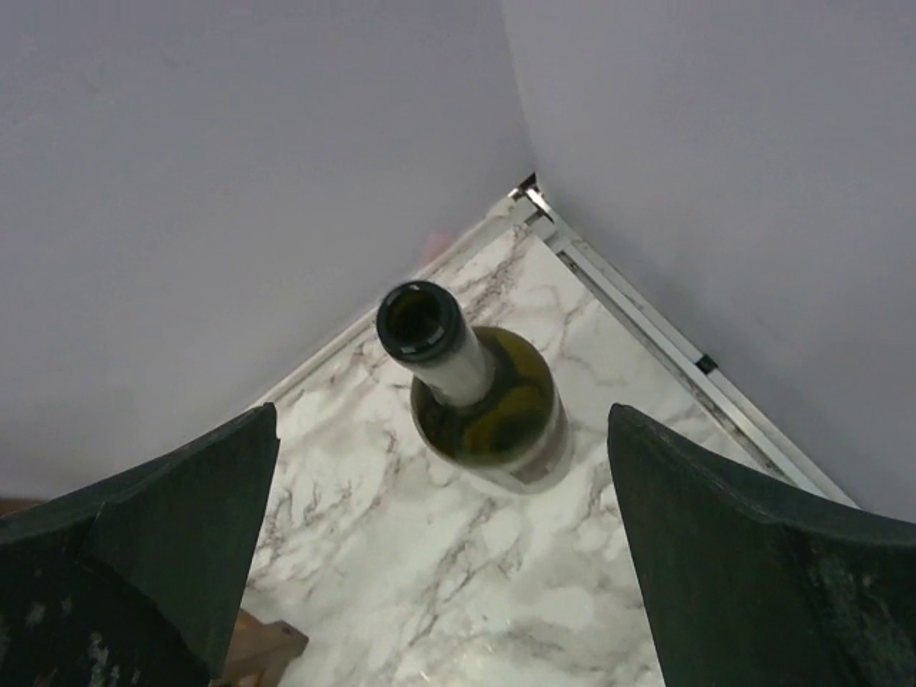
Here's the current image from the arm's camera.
Query: Fingertips to the bottle seen at column 484, row 400, what's the distance? Answer in a sentence.
Result: The Euclidean distance from the gripper fingertips to the bottle seen at column 484, row 400 is 9.5 cm.
